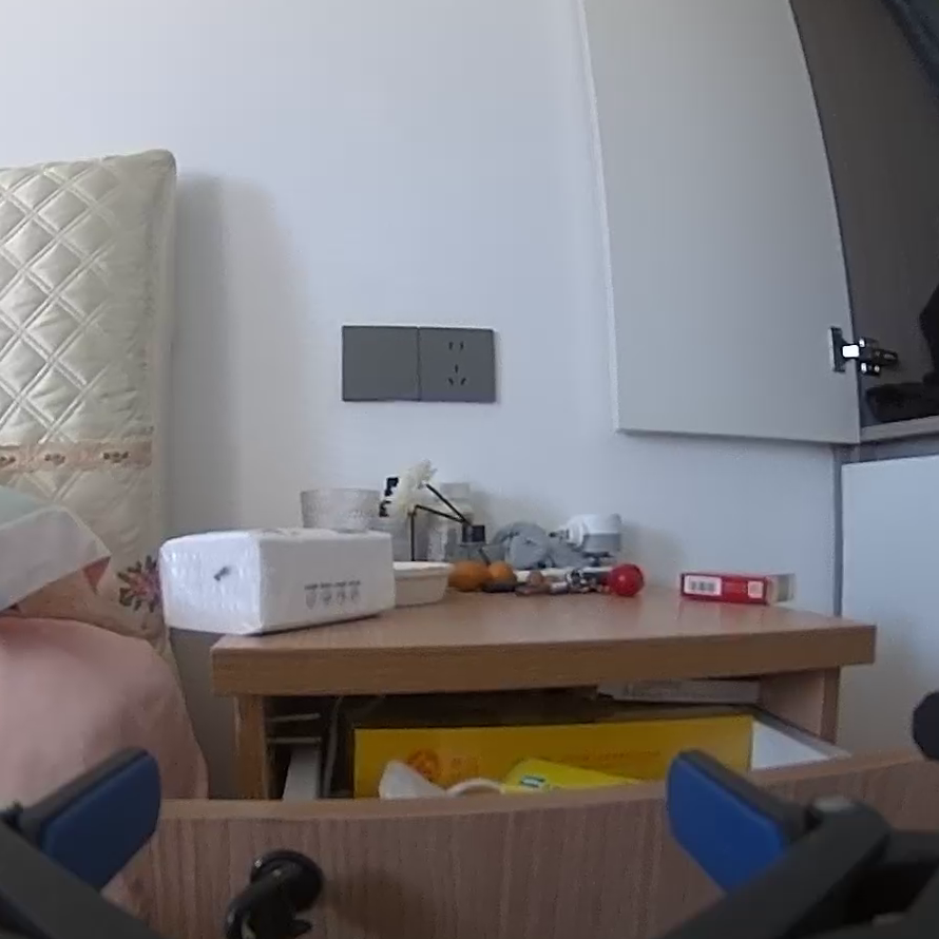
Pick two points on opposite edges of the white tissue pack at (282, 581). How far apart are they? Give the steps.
True size ≈ 15.9 cm
Opposite edges: (161, 587), (394, 576)
Apparent size = √((394 − 161)² + (587 − 576)²) = 233 px
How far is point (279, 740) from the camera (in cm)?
45.7
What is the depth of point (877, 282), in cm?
90.2
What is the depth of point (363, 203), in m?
0.84
